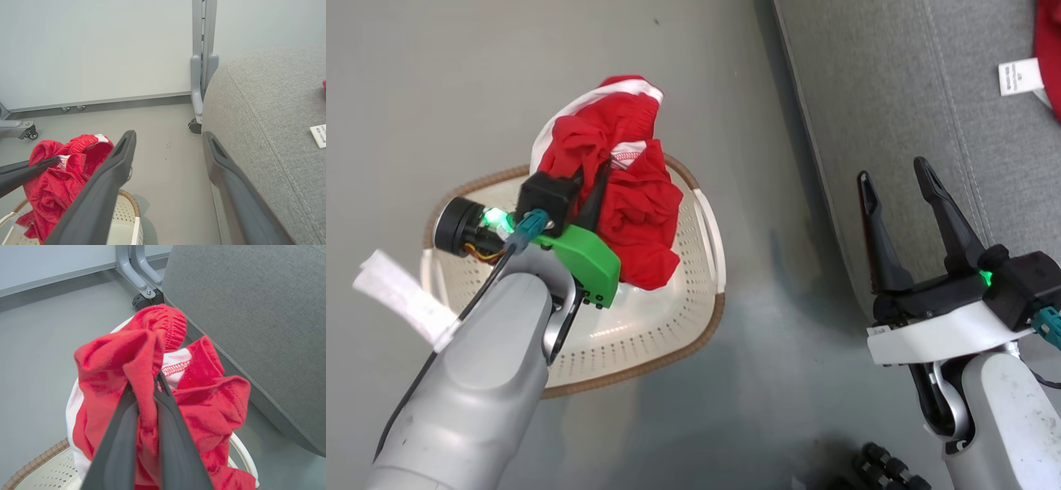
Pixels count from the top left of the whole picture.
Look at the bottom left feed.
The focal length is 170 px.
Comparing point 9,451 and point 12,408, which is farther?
point 12,408

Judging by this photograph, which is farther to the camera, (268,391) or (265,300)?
(268,391)

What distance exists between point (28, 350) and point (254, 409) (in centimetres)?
62.0

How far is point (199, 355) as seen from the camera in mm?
115

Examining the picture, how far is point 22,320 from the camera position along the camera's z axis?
44.4 centimetres

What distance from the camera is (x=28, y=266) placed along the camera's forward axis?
1.280 feet

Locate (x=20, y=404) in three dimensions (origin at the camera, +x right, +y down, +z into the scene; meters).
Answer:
(-0.321, 0.085, 0.337)

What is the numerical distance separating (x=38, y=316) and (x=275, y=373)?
62.2cm

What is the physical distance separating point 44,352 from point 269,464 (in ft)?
2.026

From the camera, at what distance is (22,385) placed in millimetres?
358

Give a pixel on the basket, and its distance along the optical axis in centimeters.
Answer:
(42,464), 18.8 centimeters

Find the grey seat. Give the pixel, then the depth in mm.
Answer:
(282,330), 277 mm

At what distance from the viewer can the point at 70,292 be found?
0.542 metres

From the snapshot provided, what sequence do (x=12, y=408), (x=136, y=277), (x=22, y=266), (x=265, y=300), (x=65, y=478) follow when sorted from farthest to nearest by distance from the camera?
(x=136, y=277)
(x=22, y=266)
(x=12, y=408)
(x=265, y=300)
(x=65, y=478)

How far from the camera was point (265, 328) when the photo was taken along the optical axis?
294mm

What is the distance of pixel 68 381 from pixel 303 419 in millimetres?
490

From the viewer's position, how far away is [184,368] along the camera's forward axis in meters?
0.118

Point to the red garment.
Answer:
[101, 371]

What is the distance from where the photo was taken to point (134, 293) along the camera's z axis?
0.599 meters

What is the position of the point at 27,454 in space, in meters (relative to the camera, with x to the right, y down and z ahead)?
(-0.269, 0.175, 0.299)
